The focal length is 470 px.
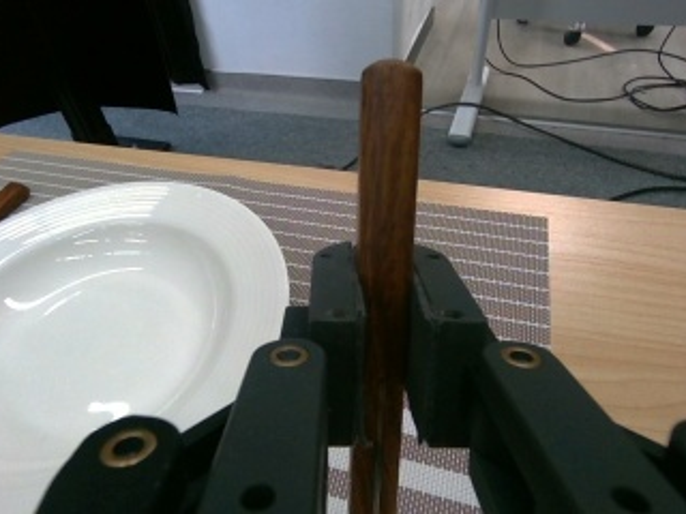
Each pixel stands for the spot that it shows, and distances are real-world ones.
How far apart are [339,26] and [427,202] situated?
4.737ft

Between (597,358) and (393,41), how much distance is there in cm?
152.3

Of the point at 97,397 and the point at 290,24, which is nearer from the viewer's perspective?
the point at 97,397

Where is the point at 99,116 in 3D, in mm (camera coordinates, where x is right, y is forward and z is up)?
(-757, 1430, 437)

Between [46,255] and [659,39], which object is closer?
[46,255]

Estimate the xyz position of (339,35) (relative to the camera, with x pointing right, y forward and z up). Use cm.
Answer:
(-1.2, 157.6, 75.4)

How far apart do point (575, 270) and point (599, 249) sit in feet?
0.081

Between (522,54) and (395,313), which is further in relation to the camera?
(522,54)

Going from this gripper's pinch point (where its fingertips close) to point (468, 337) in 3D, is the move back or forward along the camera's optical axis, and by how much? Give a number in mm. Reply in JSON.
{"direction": "back", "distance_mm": 39}

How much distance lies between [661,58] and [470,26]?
0.775 metres

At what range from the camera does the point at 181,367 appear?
0.230 m

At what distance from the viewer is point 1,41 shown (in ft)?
4.060

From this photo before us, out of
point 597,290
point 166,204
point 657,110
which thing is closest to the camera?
point 597,290

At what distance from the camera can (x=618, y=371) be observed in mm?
219

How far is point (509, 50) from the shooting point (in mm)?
1955

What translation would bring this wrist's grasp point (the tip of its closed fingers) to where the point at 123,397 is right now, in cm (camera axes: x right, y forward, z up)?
(-11.3, 10.9, -6.1)

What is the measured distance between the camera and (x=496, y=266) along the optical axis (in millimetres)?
270

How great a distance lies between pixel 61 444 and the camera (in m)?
0.205

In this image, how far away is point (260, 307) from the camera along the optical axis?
224 mm

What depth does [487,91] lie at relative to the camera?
172.1 cm

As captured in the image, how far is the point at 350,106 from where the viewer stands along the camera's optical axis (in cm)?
171.2

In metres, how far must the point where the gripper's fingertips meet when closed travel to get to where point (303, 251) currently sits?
0.180

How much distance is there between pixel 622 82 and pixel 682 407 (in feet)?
6.105

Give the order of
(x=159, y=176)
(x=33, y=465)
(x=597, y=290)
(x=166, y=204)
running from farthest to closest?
(x=159, y=176)
(x=166, y=204)
(x=597, y=290)
(x=33, y=465)

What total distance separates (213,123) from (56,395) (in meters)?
1.617

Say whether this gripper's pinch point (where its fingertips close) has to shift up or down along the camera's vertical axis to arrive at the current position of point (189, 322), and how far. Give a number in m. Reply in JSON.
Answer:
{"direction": "down", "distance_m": 0.029}

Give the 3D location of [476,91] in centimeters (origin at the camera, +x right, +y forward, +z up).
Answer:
(45.8, 159.9, 57.0)
